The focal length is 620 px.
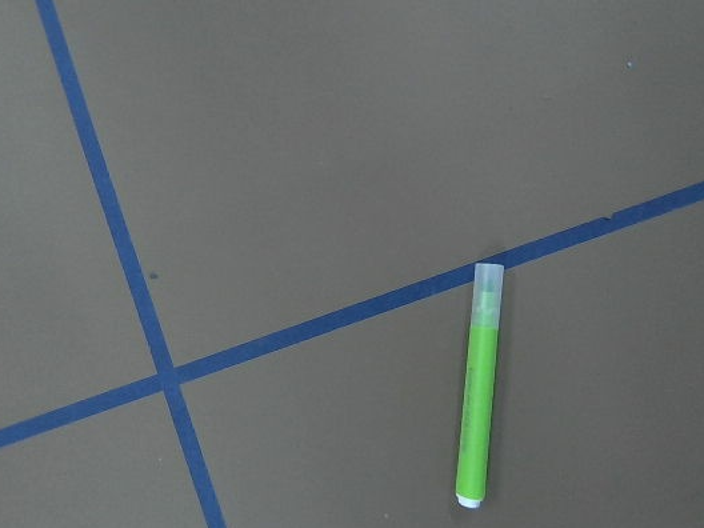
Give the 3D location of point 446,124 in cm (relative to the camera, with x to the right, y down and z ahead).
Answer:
(5.5, -8.2, 36.3)

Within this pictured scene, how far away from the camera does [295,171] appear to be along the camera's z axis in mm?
361

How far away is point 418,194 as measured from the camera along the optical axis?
362 mm

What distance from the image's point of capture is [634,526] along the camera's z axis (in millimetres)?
360

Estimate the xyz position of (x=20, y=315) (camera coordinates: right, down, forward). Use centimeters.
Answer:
(-19.5, 3.0, 35.7)

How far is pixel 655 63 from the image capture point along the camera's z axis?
0.365 meters

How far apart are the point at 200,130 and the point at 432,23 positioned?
151 mm

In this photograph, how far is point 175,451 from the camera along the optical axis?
0.357 meters

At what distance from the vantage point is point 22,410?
0.356m

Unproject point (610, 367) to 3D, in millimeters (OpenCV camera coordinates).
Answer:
(147, 59, 362)

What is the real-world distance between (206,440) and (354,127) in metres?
0.202

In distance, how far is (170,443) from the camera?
357 mm

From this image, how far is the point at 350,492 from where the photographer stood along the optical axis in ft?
1.175

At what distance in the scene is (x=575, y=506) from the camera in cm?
36.0

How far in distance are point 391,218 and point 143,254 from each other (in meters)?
0.147

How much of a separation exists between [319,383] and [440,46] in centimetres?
21.0

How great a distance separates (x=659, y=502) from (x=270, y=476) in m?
0.221

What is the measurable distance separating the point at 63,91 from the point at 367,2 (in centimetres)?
18.9
